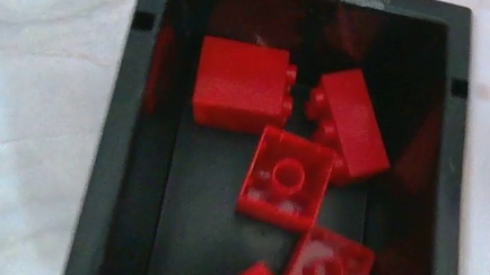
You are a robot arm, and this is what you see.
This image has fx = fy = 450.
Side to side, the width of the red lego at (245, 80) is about 41 mm.
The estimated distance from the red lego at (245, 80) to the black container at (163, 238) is 81 mm.
